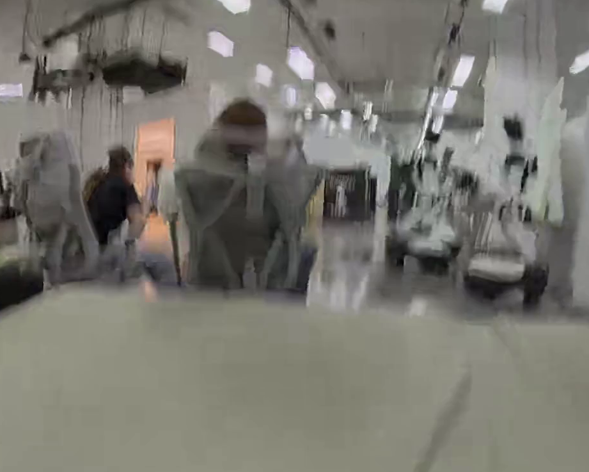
Input: Now determine: the point at <493, 173> or the point at <334, 190>, which is farther from the camera?
Output: the point at <334, 190>
Input: Now determine: the point at <451, 341> or the point at <391, 129>, which is farther from the camera?
Output: the point at <391, 129>
Input: Now determine: the point at <267, 74> or the point at <312, 173>, which is farther from the camera?
Output: the point at <267, 74>
Input: Camera distance of the point at <376, 458> in cm?
Output: around 40 cm
Input: What's the straight distance from the point at <312, 173> over to the point at <391, 129> in cm?
Output: around 709 cm
